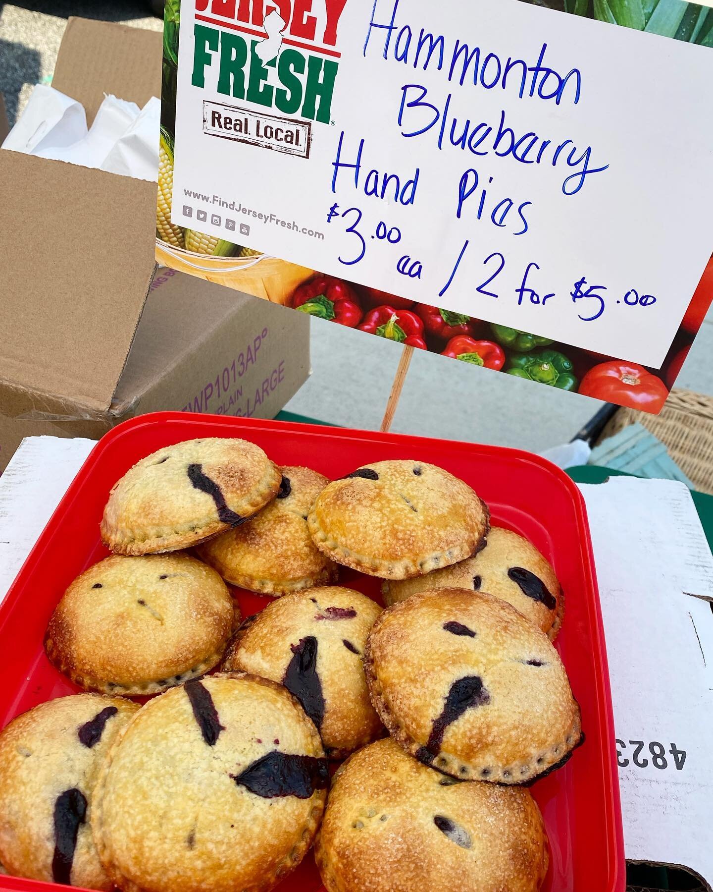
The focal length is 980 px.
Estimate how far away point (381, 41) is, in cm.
44.2
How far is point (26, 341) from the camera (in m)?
0.551
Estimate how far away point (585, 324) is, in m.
0.478
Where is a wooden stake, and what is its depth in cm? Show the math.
Location: (396, 387)
Edge pixels: (383, 432), (409, 346)
Span in pixels = √((409 - 383)² + (432 - 346)²) = 90 px
True span ≈ 5.2 cm
Depth = focal length × true span / span in pixels = 980 × 5.2 / 90 = 56.6 cm
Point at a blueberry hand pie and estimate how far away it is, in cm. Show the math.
Location: (472, 687)
Edge pixels: (377, 619), (568, 756)
Span in pixels = √((568 - 377)² + (756 - 619)²) = 235 px
True span ≈ 9.8 cm
Depth = focal length × true span / span in pixels = 980 × 9.8 / 235 = 40.9 cm
